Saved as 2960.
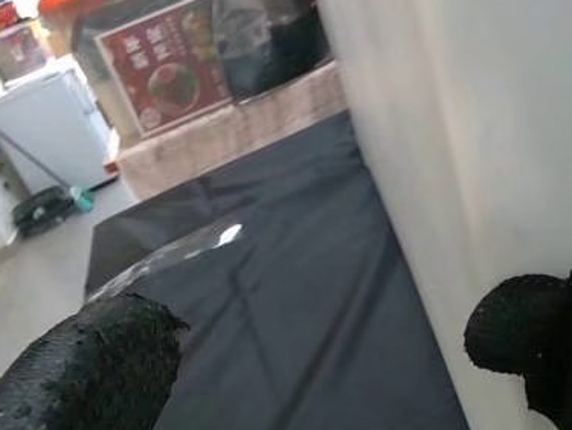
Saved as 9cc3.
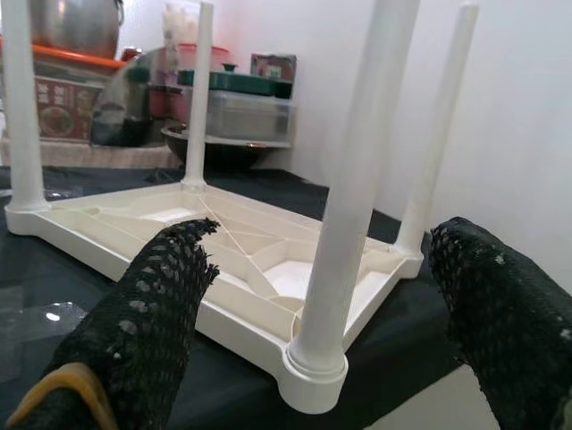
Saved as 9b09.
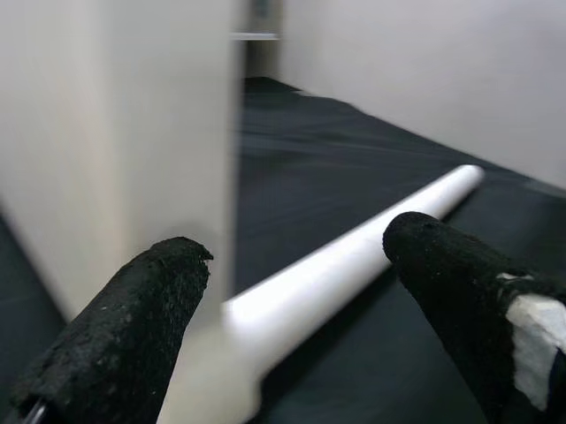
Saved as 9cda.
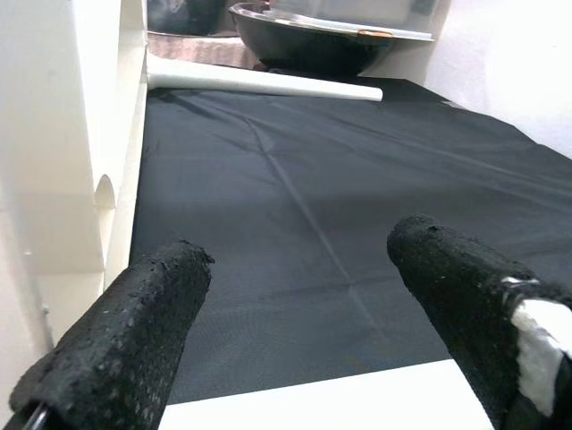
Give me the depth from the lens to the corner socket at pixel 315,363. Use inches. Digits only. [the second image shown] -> 11.3
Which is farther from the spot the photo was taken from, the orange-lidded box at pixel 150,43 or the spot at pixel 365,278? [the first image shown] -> orange-lidded box at pixel 150,43
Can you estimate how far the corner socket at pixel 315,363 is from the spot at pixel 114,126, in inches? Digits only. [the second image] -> 46.3
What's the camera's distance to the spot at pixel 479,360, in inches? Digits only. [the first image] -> 3.6
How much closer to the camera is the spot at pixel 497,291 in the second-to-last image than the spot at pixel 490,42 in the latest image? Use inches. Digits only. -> 21.8
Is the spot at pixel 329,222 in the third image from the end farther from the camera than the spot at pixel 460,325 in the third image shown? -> yes
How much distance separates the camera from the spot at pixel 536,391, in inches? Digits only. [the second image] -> 2.4
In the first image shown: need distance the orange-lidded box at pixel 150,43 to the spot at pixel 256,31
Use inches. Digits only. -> 7.0
